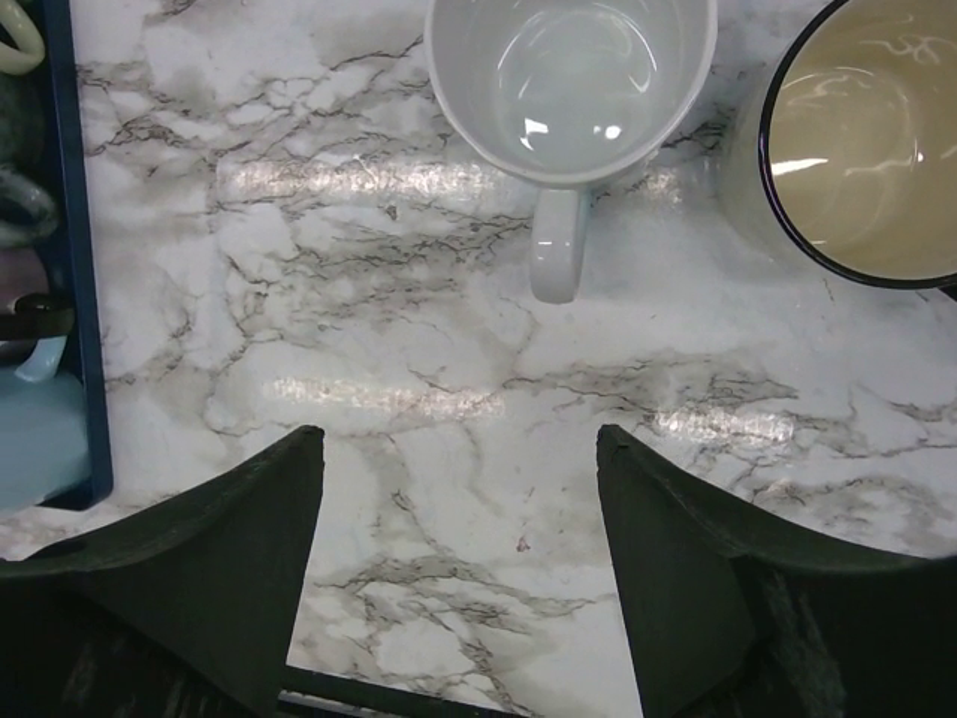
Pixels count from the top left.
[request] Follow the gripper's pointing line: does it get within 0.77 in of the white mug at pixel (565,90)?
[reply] No.
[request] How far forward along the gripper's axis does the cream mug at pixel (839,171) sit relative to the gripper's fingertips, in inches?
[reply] 5.2
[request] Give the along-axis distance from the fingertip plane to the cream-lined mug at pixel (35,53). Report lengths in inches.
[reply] 8.3
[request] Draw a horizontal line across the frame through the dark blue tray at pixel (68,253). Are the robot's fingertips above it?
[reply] No.
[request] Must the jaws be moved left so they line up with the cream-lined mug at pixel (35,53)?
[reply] Yes.
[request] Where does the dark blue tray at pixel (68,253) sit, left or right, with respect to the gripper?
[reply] left
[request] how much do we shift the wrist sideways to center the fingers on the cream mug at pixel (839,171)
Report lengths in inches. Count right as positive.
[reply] 6.1
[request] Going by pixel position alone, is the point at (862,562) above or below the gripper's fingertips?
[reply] Below.
